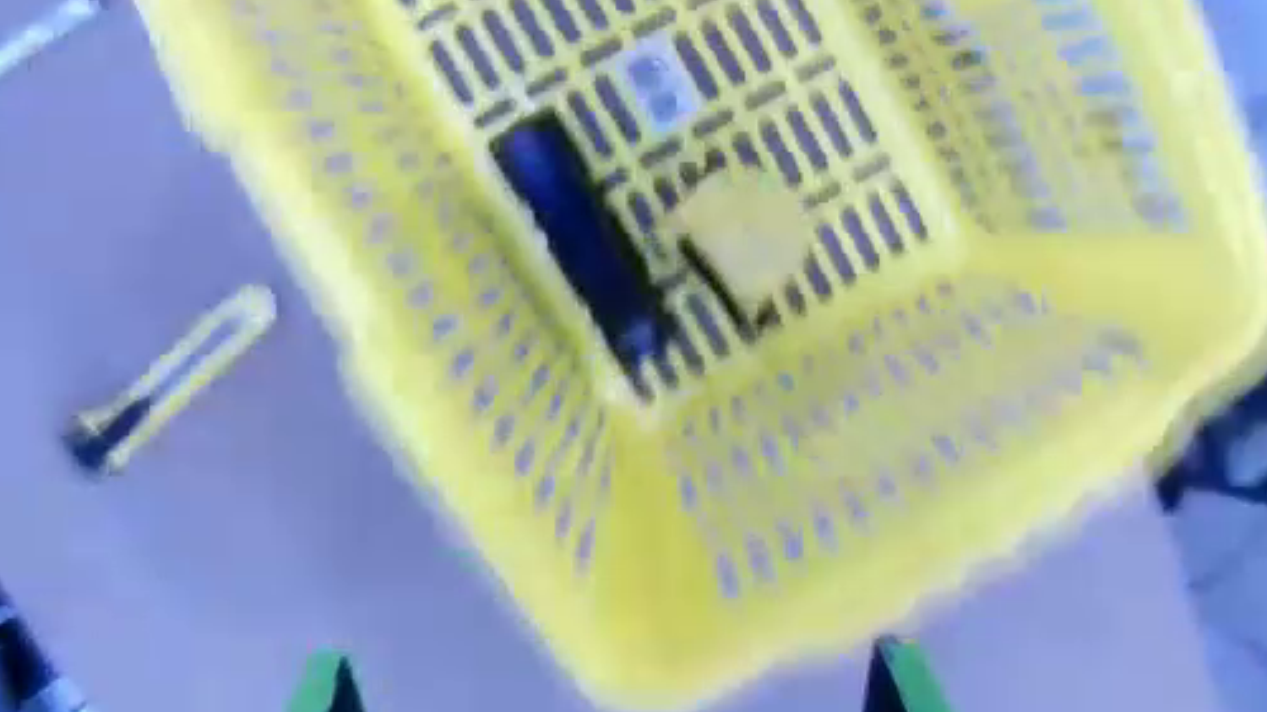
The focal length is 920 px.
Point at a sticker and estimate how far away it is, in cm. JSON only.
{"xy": [655, 77], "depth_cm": 33.9}
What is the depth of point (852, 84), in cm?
33.9
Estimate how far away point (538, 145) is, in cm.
32.5
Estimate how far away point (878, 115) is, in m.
0.341
